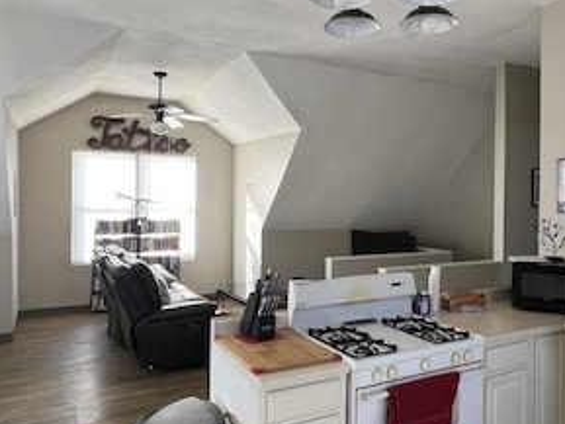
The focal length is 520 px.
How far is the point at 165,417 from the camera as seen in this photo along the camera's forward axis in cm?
212

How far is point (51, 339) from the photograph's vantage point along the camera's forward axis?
5900 millimetres

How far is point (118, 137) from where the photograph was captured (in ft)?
24.4

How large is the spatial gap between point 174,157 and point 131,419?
183 inches

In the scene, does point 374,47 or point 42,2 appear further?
point 374,47

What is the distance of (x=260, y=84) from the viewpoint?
18.0 ft

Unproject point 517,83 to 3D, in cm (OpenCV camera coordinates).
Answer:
(228, -125, 476)

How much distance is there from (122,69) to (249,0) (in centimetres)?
260

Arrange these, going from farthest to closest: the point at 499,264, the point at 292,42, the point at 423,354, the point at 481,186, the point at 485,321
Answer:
the point at 481,186, the point at 292,42, the point at 499,264, the point at 485,321, the point at 423,354

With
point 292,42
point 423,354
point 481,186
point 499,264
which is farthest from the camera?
point 481,186

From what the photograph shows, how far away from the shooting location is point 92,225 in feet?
24.3

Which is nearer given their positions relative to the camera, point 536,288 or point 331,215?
point 536,288

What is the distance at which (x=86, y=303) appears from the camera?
7.32 metres

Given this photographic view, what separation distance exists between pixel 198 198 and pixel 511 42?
5.05 metres

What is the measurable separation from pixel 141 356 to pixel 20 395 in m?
0.87

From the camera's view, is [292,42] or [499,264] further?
[292,42]

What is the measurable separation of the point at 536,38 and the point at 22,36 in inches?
160

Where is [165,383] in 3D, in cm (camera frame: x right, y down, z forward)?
(-89, 137, 442)

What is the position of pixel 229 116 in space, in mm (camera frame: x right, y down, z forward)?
(-623, -1256, 6957)

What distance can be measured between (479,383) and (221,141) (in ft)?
20.6

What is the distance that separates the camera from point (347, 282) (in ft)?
8.98

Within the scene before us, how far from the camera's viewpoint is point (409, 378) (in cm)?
217

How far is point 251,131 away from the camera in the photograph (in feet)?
23.0
